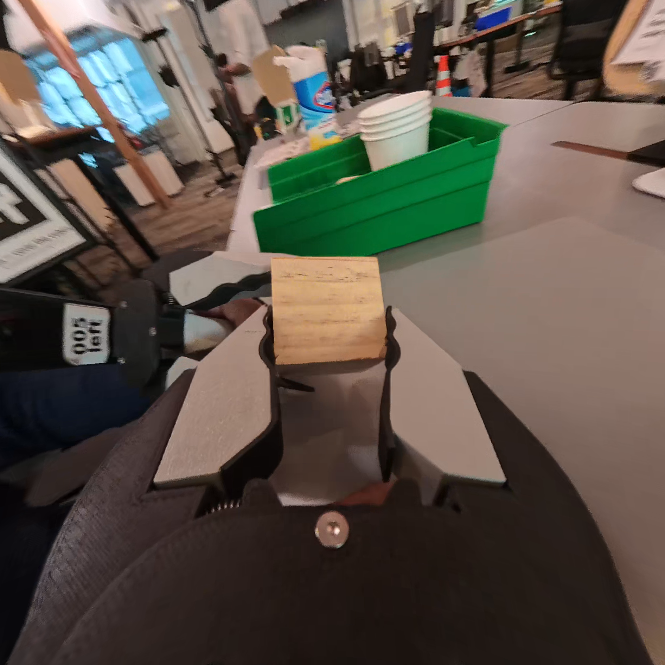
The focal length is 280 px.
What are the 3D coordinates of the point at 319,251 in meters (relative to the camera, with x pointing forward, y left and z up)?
(0.366, 0.016, 0.104)

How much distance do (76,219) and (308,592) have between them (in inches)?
39.05

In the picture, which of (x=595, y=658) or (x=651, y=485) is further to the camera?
(x=651, y=485)

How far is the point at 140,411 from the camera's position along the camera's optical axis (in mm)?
298

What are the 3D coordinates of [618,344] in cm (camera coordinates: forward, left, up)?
(20.2, -20.4, -0.9)

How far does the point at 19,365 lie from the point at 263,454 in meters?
0.168

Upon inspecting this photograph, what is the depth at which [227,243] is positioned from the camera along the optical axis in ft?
9.123

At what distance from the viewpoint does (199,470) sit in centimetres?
6.2

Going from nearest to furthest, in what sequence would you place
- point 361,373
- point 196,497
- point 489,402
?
point 196,497 < point 489,402 < point 361,373

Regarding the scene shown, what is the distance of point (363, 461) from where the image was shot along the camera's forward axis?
0.193m

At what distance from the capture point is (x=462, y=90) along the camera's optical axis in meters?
3.541

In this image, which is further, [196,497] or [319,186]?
[319,186]

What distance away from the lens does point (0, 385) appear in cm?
28.7

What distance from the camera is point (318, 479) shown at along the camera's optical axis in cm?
19.3

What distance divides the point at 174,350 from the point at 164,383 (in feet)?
0.074

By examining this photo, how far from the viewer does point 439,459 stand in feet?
0.214

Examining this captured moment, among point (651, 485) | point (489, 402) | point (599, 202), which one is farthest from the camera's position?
point (599, 202)

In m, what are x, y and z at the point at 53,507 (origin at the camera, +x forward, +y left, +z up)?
(0.307, 0.304, -0.192)

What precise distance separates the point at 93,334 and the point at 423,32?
8.039ft

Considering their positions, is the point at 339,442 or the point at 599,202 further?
the point at 599,202

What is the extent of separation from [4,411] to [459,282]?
48.1 centimetres

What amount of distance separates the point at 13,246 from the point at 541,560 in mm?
1019

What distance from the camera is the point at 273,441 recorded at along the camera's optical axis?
0.234 ft
